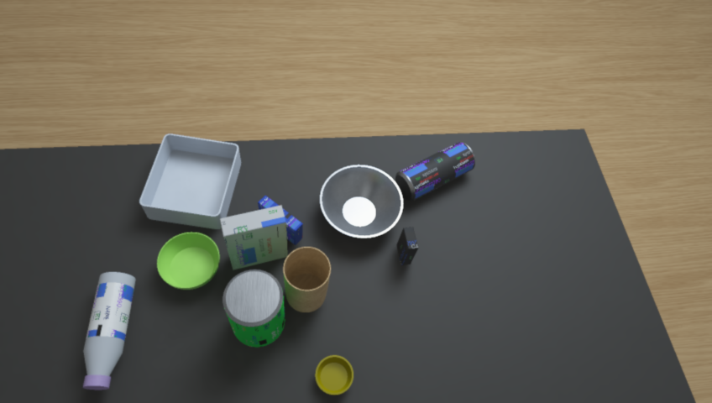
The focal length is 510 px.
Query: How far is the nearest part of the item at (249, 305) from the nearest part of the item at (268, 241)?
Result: About 5.0 centimetres.
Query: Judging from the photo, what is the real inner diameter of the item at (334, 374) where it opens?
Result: About 4.7 centimetres.
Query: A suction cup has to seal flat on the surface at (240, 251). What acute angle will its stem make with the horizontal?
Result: About 0 degrees.
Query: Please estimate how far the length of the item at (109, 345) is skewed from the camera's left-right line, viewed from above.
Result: About 88 degrees.
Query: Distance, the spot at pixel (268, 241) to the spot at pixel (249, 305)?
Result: About 11.3 centimetres.
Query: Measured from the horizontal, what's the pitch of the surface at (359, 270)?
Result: About 0 degrees.
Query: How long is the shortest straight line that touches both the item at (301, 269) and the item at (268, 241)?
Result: About 3.4 centimetres.
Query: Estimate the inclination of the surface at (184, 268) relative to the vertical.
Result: About 90 degrees.
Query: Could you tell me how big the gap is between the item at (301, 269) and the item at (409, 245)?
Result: About 12.2 centimetres.
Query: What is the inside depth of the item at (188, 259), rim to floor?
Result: About 2.7 centimetres.
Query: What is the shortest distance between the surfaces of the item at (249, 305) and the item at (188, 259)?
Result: About 5.1 centimetres.
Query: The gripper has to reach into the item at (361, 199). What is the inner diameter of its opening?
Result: About 12.5 centimetres.
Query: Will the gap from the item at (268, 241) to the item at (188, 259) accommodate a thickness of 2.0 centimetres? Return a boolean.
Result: False
